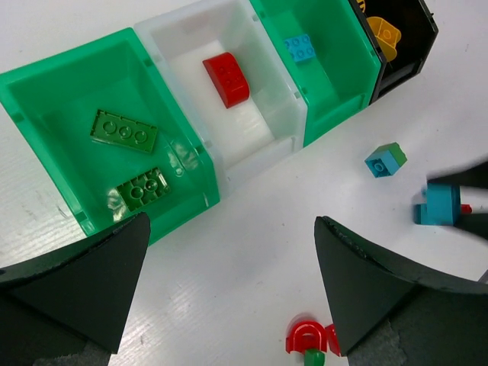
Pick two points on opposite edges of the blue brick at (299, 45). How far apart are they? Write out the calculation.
True size ≈ 3.1 cm
Endpoints: (296, 36), (303, 59)
Size in the image = sqrt((303 - 296)^2 + (59 - 36)^2) = 24 px
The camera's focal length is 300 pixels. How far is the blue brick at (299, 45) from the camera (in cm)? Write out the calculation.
Depth = focal length * true size / size in the image = 300 * 3.1 / 24 = 38.8 cm
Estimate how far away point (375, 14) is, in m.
0.443
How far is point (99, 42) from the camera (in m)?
0.252
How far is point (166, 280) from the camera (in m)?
0.328
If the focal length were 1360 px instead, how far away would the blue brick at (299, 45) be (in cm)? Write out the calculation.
Depth = focal length * true size / size in the image = 1360 * 3.1 / 24 = 175.7 cm
